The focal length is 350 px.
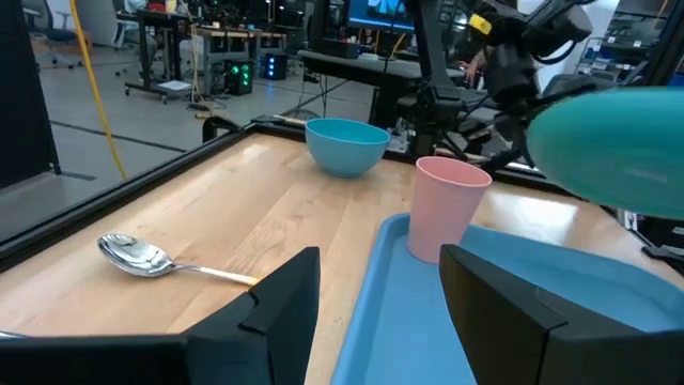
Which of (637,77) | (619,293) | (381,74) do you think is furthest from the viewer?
(381,74)

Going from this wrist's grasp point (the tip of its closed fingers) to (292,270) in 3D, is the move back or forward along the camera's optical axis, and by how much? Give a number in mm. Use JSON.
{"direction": "back", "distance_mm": 23}

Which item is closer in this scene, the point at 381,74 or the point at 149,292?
the point at 149,292

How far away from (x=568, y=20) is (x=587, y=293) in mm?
342

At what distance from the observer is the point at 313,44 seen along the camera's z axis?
1.254 m

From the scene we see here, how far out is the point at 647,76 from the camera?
0.615 metres

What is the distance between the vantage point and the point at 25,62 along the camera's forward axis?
2016 mm

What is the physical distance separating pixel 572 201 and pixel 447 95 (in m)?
0.338

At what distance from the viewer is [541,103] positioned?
46.4 cm

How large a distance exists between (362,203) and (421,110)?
274 millimetres

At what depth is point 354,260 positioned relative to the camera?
0.398m

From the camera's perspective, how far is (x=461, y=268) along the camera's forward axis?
0.290 ft

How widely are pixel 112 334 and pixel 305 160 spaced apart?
17.98 inches

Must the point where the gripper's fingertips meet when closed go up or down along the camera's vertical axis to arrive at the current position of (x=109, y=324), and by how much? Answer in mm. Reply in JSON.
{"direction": "down", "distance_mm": 82}

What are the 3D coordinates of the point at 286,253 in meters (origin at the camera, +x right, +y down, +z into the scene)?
(-0.065, 0.065, 0.389)

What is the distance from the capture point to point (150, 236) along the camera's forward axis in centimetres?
37.8

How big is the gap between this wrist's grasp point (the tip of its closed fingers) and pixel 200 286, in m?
0.267

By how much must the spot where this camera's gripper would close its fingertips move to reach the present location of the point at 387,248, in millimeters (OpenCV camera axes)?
(40, 43, 301)

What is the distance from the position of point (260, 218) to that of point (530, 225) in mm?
432

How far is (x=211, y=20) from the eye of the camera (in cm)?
417.7

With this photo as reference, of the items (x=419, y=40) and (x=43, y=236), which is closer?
(x=43, y=236)

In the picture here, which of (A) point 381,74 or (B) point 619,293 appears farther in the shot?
(A) point 381,74

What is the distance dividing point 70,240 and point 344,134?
18.12 inches

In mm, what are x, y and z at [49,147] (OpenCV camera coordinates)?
(-1971, -326, 2283)

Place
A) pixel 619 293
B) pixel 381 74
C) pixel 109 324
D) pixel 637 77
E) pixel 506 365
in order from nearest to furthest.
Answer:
pixel 506 365
pixel 109 324
pixel 619 293
pixel 637 77
pixel 381 74

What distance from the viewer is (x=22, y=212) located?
1835mm

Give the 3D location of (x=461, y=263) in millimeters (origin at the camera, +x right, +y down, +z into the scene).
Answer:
(30, 17, 89)
